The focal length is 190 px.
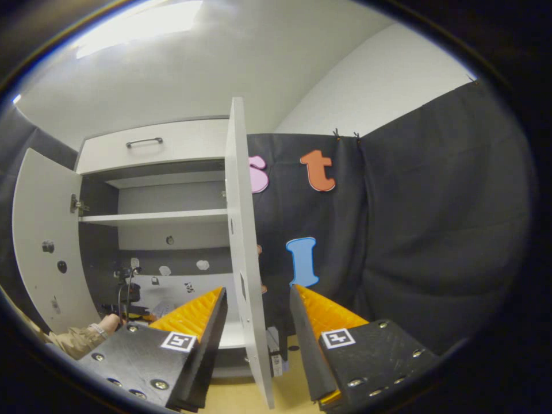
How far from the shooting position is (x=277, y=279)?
805 mm

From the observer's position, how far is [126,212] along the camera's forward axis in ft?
1.873

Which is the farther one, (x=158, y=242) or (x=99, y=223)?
(x=158, y=242)

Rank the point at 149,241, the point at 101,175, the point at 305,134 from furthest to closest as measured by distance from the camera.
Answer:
the point at 305,134
the point at 149,241
the point at 101,175

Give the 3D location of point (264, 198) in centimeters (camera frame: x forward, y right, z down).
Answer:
(89.3, -5.4, -4.9)

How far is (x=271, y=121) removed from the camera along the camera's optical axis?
2.332 metres

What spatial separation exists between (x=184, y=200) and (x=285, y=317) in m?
0.777

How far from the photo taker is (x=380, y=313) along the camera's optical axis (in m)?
0.712

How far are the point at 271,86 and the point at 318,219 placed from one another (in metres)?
1.734

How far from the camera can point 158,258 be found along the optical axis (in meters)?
0.596

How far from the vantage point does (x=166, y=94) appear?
4.306 feet

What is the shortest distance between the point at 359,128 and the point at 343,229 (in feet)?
2.909

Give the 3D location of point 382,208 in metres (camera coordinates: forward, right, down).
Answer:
(0.906, 0.596, 0.005)

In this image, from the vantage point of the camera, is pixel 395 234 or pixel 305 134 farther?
pixel 305 134

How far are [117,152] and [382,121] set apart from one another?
1.410m

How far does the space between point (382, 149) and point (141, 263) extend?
1.407m

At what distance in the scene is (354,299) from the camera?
848 mm

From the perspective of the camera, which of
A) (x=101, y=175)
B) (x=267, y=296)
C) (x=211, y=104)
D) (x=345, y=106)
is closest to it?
(x=101, y=175)

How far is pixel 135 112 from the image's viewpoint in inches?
54.47

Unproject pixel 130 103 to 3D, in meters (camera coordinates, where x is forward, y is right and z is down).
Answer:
(1.197, -1.498, -1.300)

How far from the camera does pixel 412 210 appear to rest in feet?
2.392

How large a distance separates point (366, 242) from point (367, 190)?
1.128ft

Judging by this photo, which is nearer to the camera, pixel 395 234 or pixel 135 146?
pixel 135 146
